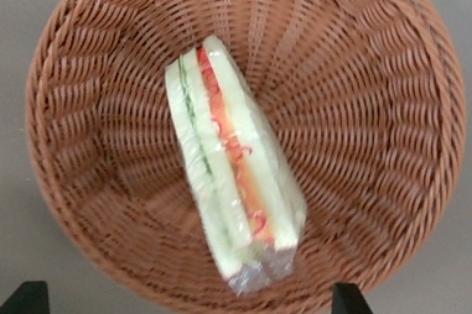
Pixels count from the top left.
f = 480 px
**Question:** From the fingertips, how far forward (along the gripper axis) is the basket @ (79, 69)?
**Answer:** 0.184m

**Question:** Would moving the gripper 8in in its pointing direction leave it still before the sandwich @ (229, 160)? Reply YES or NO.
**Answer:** NO

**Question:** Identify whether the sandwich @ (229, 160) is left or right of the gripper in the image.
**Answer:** right

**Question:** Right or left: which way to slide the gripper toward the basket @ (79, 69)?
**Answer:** left

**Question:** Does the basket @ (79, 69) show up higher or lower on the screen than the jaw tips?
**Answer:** higher

